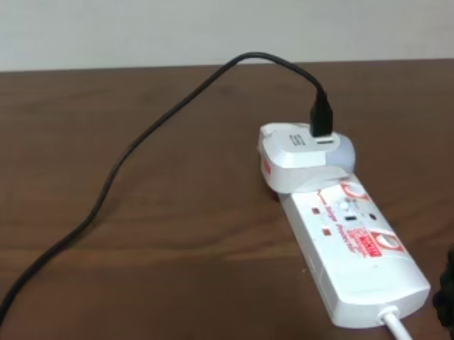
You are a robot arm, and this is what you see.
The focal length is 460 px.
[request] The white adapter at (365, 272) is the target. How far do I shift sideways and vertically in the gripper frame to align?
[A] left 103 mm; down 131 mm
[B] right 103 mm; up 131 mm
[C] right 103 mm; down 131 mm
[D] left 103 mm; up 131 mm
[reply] [C] right 103 mm; down 131 mm
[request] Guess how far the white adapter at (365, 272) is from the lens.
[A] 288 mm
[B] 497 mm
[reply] [A] 288 mm
